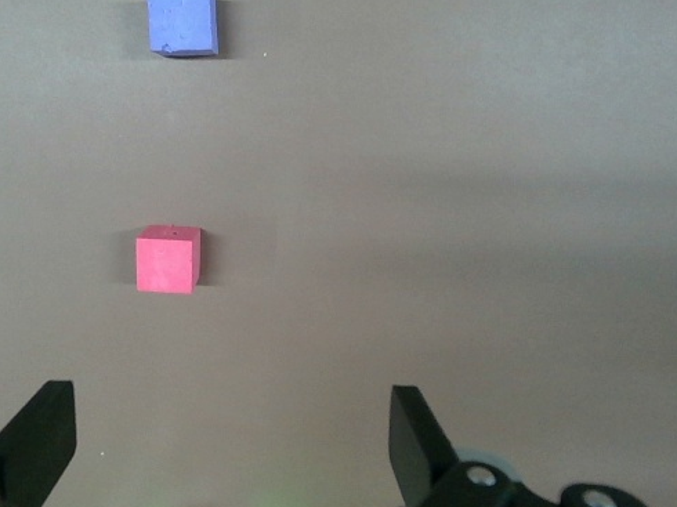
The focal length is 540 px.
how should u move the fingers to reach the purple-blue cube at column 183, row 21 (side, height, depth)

7.2 cm to the left, 21.7 cm up and 37.7 cm forward.

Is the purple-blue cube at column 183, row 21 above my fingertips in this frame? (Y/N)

Y.

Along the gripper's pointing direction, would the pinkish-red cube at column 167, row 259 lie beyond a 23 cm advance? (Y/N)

Y.

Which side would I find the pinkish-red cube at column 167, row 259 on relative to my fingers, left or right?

Left.

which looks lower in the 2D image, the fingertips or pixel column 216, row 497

Pixel column 216, row 497.

